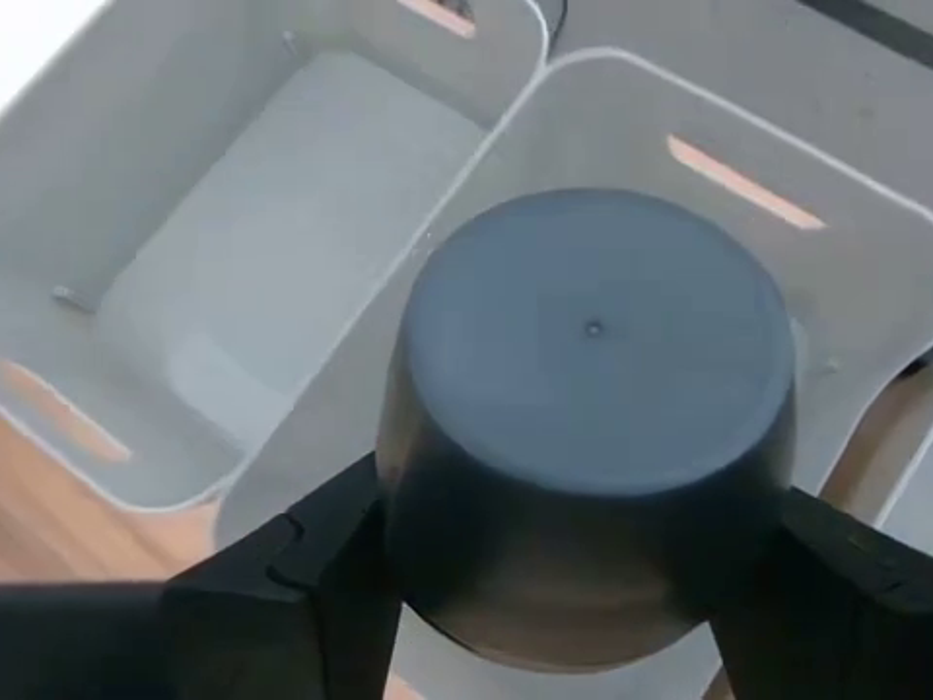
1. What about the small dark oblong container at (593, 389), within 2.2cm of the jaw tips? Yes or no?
No.
